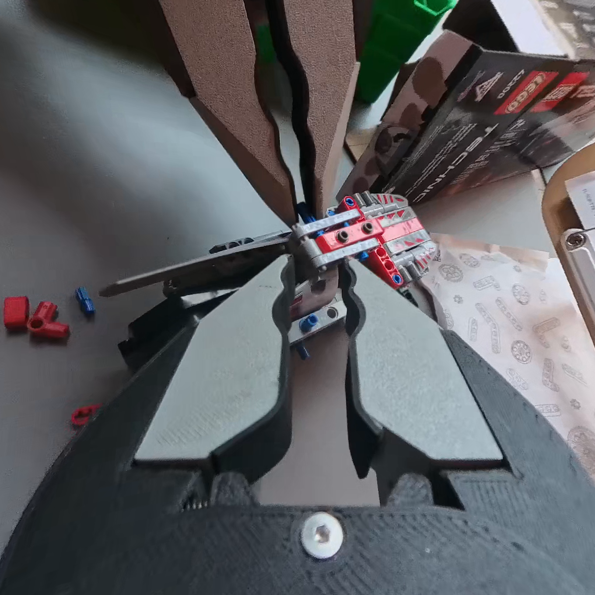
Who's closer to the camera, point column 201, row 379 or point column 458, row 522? Point column 458, row 522.
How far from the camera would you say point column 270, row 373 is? 3.2 inches.
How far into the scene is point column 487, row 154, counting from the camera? 10.6 inches.
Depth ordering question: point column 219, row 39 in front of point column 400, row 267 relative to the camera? Yes.
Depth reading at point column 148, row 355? 6.0 inches.
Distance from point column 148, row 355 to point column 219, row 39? 4.7 inches.
